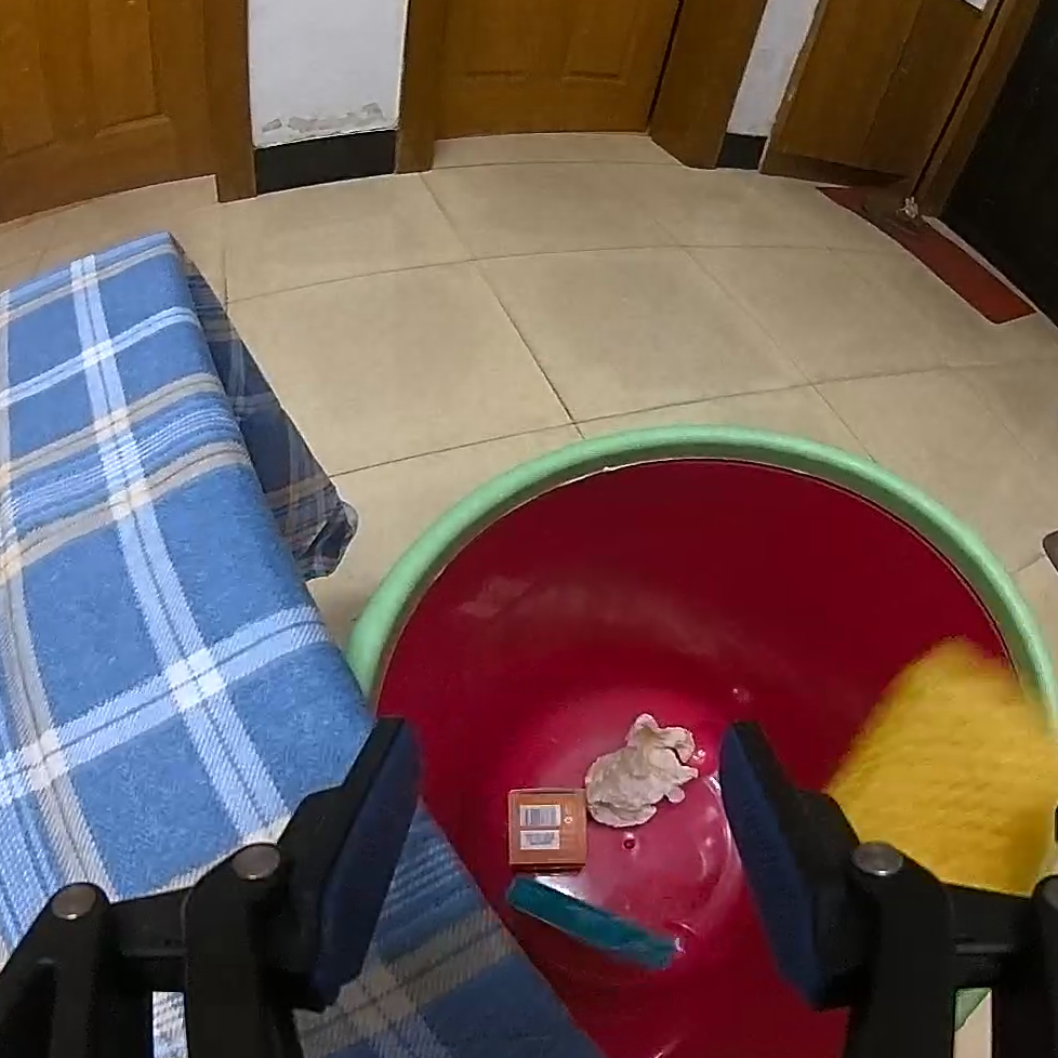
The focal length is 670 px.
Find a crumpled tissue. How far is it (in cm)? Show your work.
Location: (637, 772)
Opposite edges: (598, 822), (687, 729)
Size in pixels = √((687 − 598)² + (822 − 729)²) = 129 px
Physical size ≈ 7.9 cm
Depth = focal length × physical size ÷ size in pixels = 670 × 7.9 ÷ 129 = 41.0 cm
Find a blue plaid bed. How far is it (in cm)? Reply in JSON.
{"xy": [78, 605], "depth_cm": 14.2}
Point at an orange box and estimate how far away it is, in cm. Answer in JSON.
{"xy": [549, 830], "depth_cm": 34.6}
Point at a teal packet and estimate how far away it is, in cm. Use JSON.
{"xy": [590, 924], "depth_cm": 32.1}
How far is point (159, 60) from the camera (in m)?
1.009
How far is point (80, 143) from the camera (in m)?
1.083
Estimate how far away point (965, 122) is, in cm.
171.0
